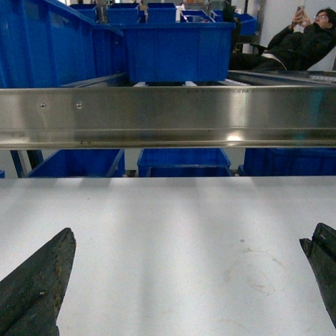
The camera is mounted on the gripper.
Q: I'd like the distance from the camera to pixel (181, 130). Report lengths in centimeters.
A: Pixel (181, 130) is at a depth of 46.4 cm.
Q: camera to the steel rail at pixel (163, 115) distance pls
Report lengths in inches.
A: Looking through the camera, the steel rail at pixel (163, 115) is about 17.8 in away.
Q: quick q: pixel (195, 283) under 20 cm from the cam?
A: no
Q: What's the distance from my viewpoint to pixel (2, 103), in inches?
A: In this image, the depth of pixel (2, 103) is roughly 17.1 in.
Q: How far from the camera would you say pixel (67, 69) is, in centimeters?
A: Pixel (67, 69) appears at a camera distance of 63.4 cm.
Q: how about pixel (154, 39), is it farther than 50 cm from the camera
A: yes
